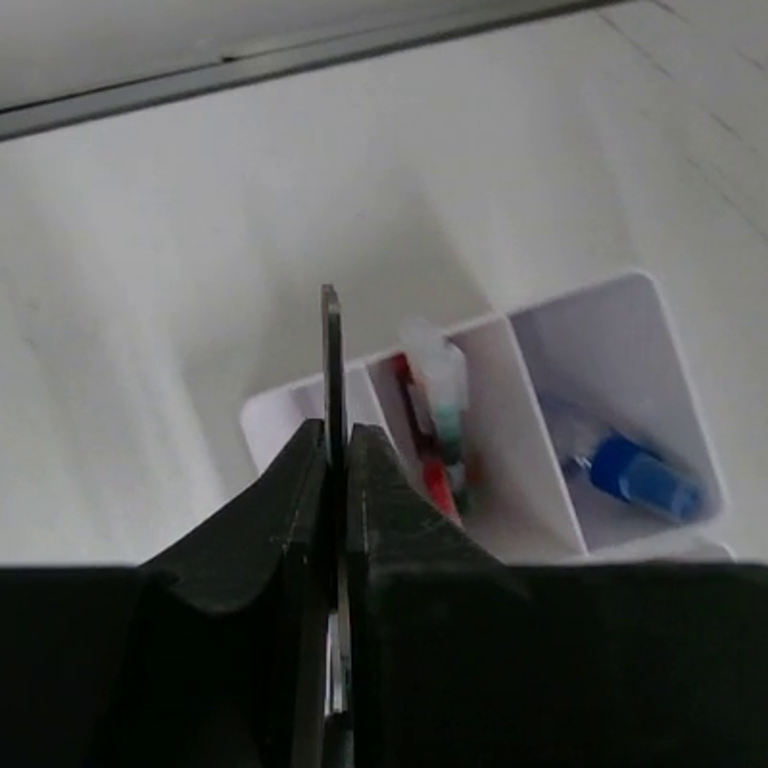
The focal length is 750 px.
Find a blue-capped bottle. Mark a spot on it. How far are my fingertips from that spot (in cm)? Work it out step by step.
Where the fingertips would meet: pixel (344, 434), depth ≈ 14.9 cm
Blue-capped bottle: pixel (623, 467), depth ≈ 28.2 cm
Forward = object depth - fingertip depth = 28.2 - 14.9 = 13.3 cm
Right of the fingertips ≈ 9.9 cm
Down from the fingertips ≈ 2.7 cm
Straight-line distance = √(forward² + right² + down²) = √(13.3² + 9.9² + 2.7²) = 16.8 cm
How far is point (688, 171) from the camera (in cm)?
41.5
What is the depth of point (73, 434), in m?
0.339
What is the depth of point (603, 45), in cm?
40.7
